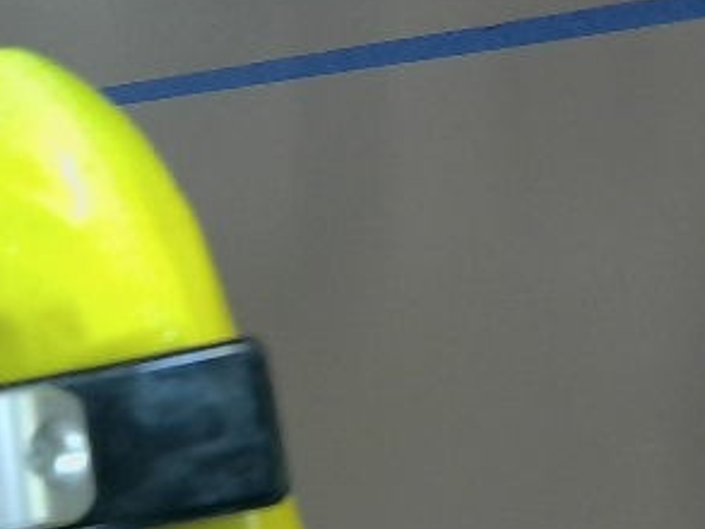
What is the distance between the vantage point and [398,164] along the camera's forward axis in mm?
458

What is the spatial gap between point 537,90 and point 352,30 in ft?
0.28

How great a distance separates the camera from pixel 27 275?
0.16 m

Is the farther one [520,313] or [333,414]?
[333,414]

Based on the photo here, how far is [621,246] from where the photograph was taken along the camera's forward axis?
1.367 feet

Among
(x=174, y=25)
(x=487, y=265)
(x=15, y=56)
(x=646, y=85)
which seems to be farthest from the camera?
(x=174, y=25)

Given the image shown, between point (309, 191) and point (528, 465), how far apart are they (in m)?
0.14

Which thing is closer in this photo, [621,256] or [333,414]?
[621,256]

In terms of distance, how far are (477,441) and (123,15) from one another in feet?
0.85

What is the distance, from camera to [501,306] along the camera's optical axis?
1.439ft

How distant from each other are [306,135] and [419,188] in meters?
0.06

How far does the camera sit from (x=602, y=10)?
1.369 feet

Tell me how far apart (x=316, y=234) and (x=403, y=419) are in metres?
0.09

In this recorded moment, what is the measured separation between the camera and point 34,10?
21.79 inches

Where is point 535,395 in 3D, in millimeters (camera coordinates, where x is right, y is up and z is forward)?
(67, -49, 433)

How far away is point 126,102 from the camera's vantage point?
0.53 metres

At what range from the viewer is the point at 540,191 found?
430 millimetres

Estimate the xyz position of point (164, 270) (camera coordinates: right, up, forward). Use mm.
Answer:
(-26, -1, 155)

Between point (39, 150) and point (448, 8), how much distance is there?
0.31m

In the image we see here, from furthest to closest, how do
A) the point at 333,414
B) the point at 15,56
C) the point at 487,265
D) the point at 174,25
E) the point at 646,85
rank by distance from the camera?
1. the point at 174,25
2. the point at 333,414
3. the point at 487,265
4. the point at 646,85
5. the point at 15,56

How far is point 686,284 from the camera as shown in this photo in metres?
0.41

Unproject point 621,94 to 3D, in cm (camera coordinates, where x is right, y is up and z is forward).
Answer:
(9.6, 6.1, 41.5)
